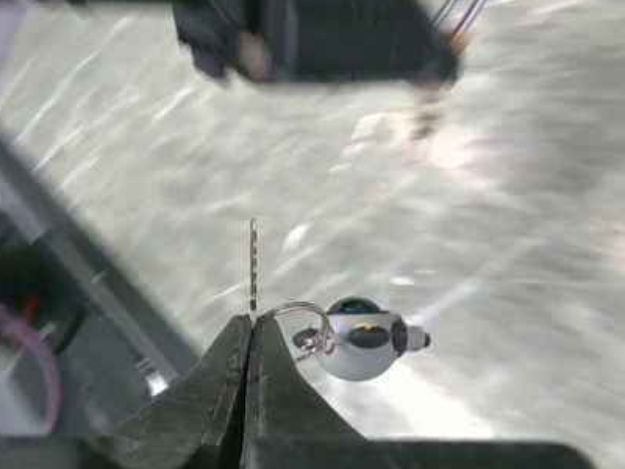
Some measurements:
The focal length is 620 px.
Of the spot at pixel column 474, row 379 and the spot at pixel column 241, row 385, the camera is farther from the spot at pixel column 474, row 379.
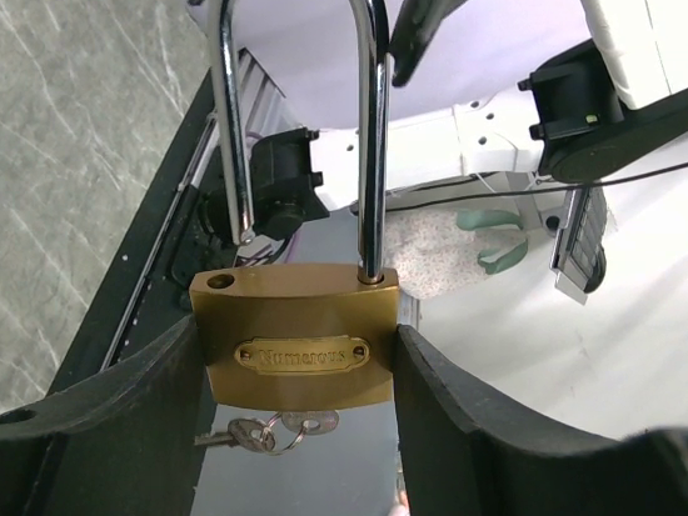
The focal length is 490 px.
Of the spot at pixel column 394, row 297 and the spot at pixel column 651, row 183, the camera is farther from the spot at pixel column 651, row 183.
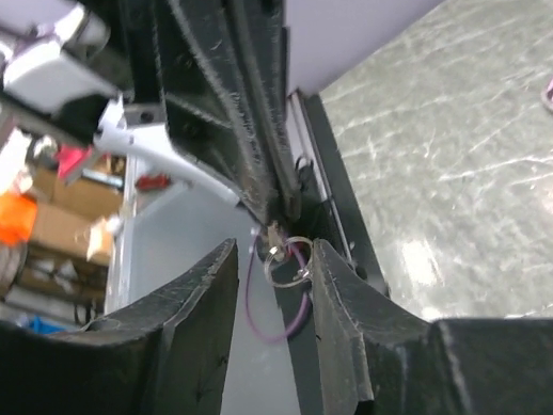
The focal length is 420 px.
Of the spot at pixel column 361, row 94 and the spot at pixel column 92, row 192, the camera is farther from the spot at pixel column 92, row 192.
